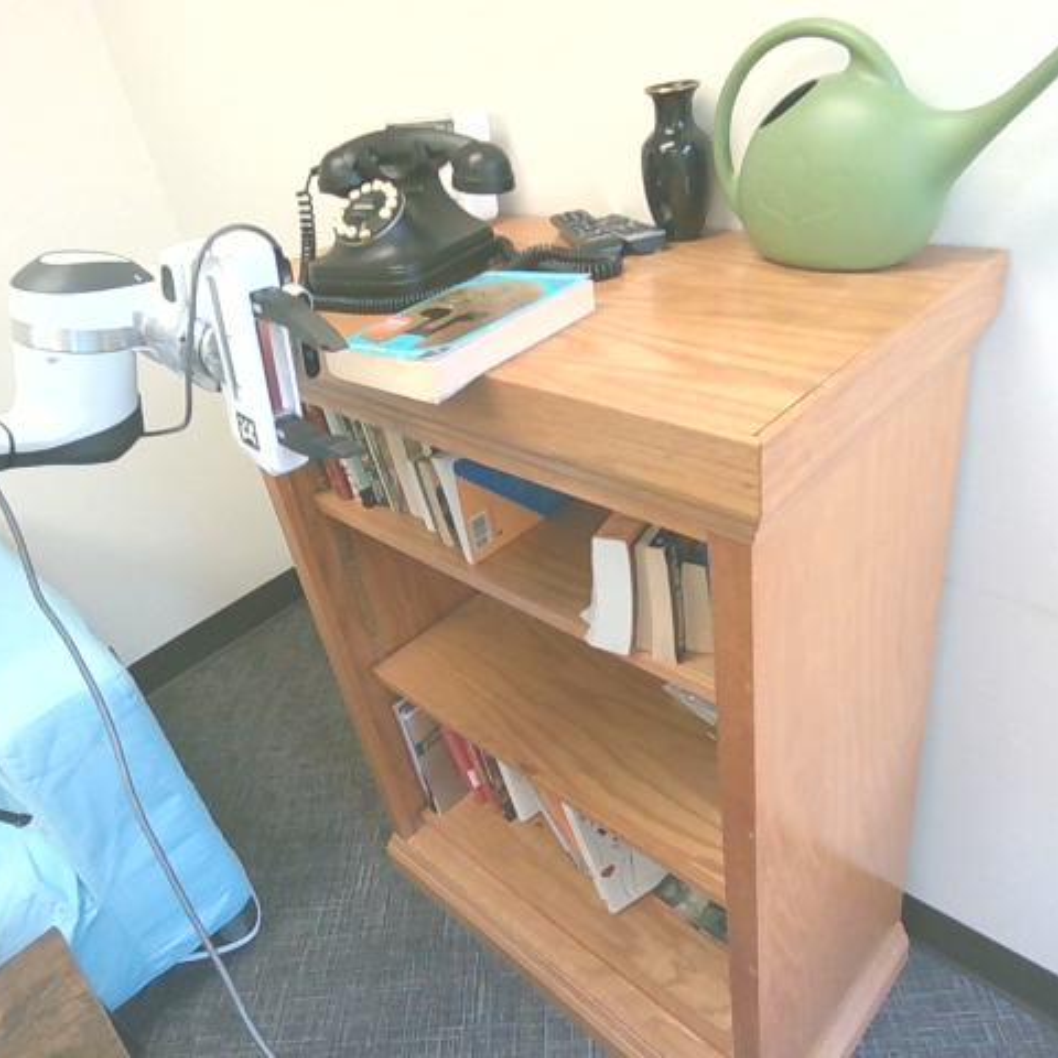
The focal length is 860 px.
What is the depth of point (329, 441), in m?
0.684
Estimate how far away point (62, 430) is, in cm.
73.0
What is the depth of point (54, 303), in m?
0.694
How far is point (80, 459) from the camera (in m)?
0.746
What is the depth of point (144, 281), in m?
0.743
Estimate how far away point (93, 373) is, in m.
0.727
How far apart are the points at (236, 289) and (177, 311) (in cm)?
8.4
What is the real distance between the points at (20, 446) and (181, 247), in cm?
20.6
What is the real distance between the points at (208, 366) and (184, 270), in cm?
8.0
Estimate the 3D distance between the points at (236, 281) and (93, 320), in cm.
14.8
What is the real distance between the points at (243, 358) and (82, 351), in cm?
13.8
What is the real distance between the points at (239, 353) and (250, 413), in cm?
5.6
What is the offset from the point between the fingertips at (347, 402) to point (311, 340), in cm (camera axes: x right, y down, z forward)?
-2.0, -4.1, -2.3
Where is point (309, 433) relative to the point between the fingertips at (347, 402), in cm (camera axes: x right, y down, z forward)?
-4.0, 1.8, 4.5
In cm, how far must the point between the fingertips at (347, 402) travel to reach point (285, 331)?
7.0
